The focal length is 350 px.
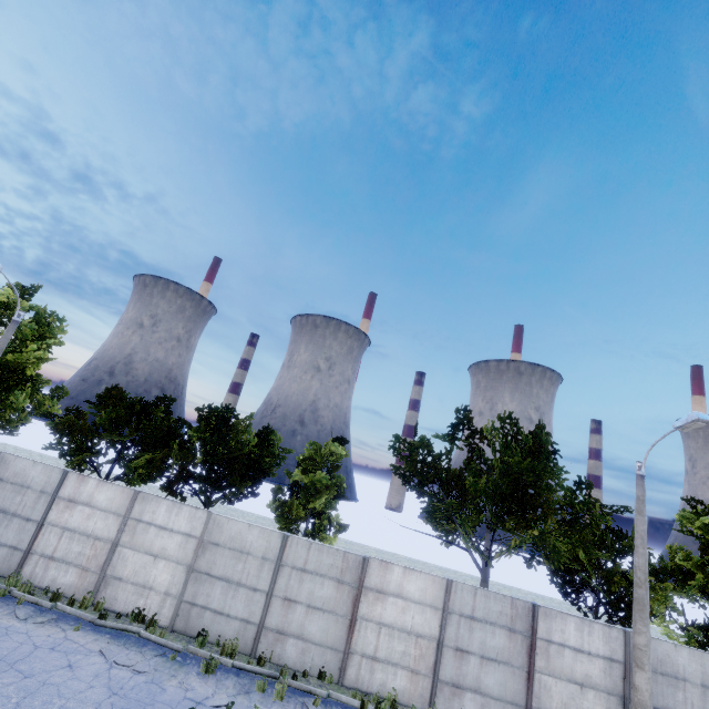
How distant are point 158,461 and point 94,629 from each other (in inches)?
267

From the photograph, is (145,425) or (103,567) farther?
(145,425)

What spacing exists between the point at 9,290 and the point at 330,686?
21814 mm

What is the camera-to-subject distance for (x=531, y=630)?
457 inches

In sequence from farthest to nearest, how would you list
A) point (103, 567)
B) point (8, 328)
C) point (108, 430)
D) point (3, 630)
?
1. point (108, 430)
2. point (8, 328)
3. point (103, 567)
4. point (3, 630)

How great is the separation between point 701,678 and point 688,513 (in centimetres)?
601

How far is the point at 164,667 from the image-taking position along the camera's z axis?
32.4 feet

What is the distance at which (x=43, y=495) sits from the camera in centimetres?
1308

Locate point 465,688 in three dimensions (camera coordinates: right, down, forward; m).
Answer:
(3.50, 10.50, 11.14)

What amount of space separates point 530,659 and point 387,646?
15.0 feet

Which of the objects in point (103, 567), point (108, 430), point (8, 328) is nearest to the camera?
point (103, 567)

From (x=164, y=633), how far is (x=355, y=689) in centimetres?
638

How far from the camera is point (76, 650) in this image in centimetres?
962

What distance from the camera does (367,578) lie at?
12.1m

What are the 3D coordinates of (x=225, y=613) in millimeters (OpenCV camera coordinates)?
(-4300, 8619, 11812)

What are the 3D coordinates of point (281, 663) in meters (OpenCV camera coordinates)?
(-2.33, 9.91, 11.39)

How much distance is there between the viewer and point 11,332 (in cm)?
1393

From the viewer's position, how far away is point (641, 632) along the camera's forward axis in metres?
10.4

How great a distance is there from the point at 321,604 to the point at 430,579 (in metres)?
3.74

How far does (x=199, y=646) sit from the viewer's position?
11203 millimetres

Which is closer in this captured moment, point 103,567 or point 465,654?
point 465,654

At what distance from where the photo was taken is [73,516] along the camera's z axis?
1284 cm

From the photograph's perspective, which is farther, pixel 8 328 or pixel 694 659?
pixel 8 328
